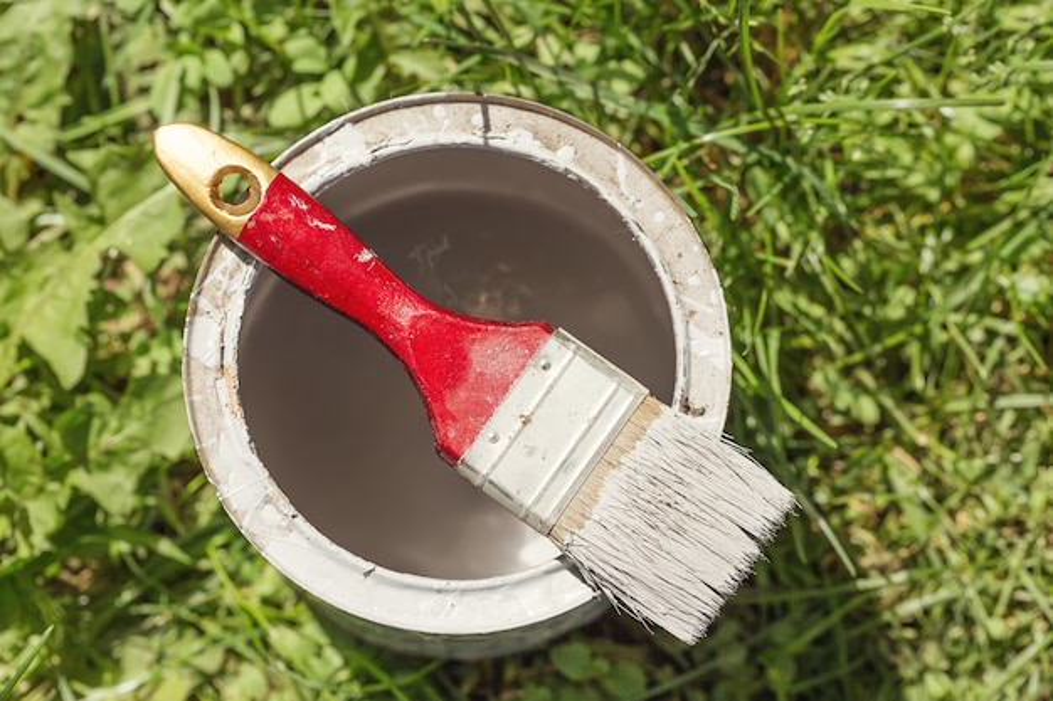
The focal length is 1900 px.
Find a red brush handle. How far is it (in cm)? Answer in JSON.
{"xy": [396, 315], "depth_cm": 55.8}
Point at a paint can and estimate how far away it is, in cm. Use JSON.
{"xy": [360, 411], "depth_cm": 65.0}
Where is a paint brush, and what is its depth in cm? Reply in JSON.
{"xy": [522, 407], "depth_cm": 54.6}
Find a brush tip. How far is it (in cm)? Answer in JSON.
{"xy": [675, 521], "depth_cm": 54.2}
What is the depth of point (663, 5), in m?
0.70
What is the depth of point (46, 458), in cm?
69.1
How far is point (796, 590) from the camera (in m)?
0.71
